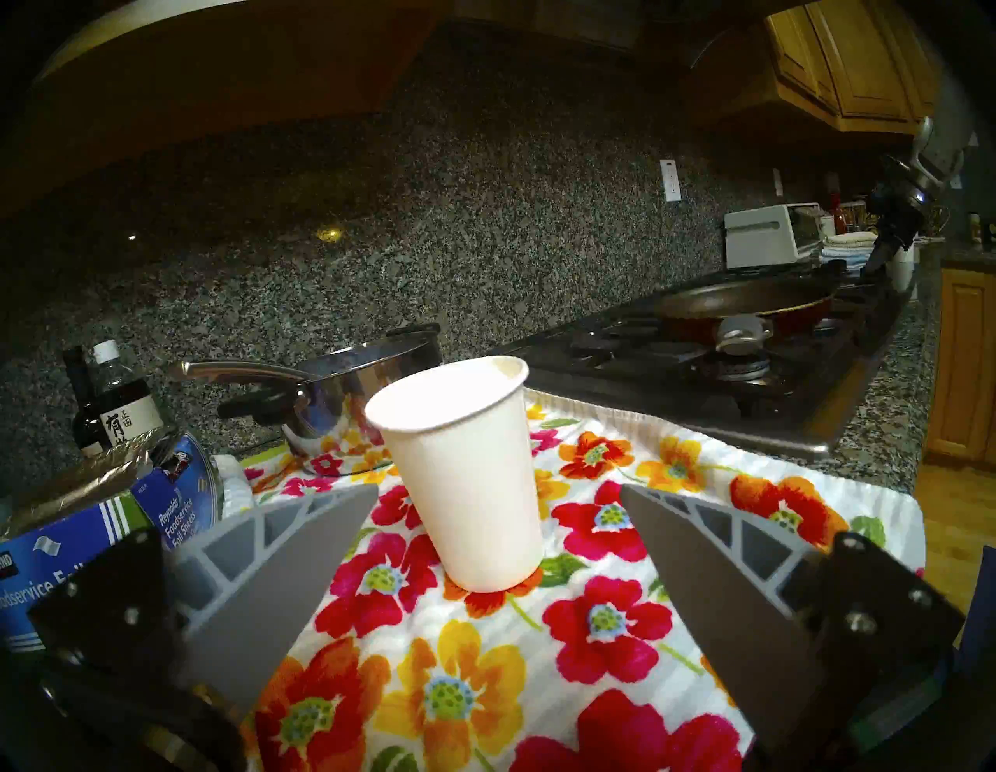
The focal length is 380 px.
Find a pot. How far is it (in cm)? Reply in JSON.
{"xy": [316, 400], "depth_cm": 33.3}
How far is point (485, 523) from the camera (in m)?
0.171
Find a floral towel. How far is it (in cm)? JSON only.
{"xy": [576, 668], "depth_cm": 13.9}
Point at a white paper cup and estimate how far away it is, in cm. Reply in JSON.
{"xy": [451, 422], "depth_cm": 14.8}
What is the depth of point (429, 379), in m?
0.215
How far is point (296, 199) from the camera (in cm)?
52.2
